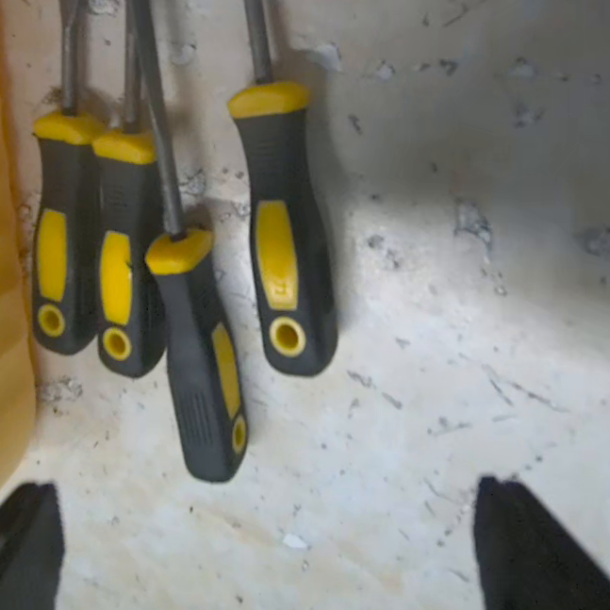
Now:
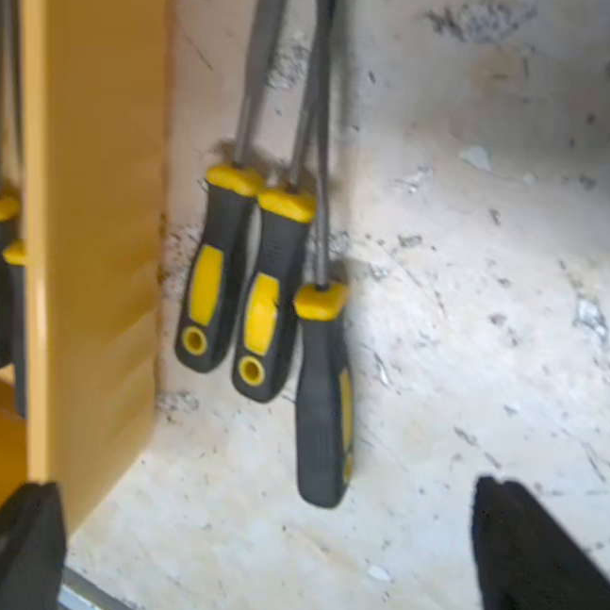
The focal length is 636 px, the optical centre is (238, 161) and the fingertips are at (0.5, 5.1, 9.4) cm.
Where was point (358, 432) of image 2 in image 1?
[249, 393]
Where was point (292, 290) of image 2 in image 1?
[145, 245]
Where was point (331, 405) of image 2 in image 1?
[205, 368]
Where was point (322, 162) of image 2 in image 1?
[156, 91]
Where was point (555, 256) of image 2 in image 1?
[426, 159]
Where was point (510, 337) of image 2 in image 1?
[391, 260]
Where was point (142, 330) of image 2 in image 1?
[0, 316]
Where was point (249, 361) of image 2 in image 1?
[112, 333]
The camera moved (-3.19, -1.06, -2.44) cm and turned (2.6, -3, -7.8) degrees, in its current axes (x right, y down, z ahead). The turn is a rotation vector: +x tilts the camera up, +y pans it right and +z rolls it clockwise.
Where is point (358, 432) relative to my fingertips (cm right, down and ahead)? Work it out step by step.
In image 1: (249, 393)
Lens distortion: small
Without the rotation = (249, 393) rotated by (-2.6, 3, 7.8) degrees = (249, 428)
Disparity in x = 249 - 358 = -109 px
Pixels from centre = 249 - 238 = 11 px
Depth = (focal length * move right - pixels from centre * move ahead) / disparity = (636 * (-3.19) - 11 * (-2.44)) / (-109) = (-2028.84 - (-26.84)) / (-109) = -2002 / (-109) = 18.4 cm
Right of the camera: about 3.4 cm
Down from the camera: about 7.3 cm
From the fingertips = (right, down, depth) - fingertips = (3.4, 7.3, 18.4) - (0.5, 5.1, 9.4) = (2.9, 2.2, 9.0) cm
Would the fingertips close on that exact spot? no
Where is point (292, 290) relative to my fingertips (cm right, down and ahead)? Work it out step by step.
In image 1: (145, 245)
Lens distortion: small
Without the rotation = (145, 245) rotated by (-2.6, 3, 7.8) degrees = (166, 263)
Disparity in x = 166 - 292 = -126 px
Pixels from centre = 166 - 238 = -72 px
Depth = (focal length * move right - pixels from centre * move ahead) / disparity = (636 * (-3.19) - (-72) * (-2.44)) / (-126) = (-2028.84 - 175.68) / (-126) = -2204.52 / (-126) = 17.5 cm
Right of the camera: about 1.5 cm
Down from the camera: about 3.3 cm
From the fingertips = (right, down, depth) - fingertips = (1.5, 3.3, 17.5) - (0.5, 5.1, 9.4) = (1.0, -1.8, 8.1) cm
Would the fingertips close on that exact spot? no
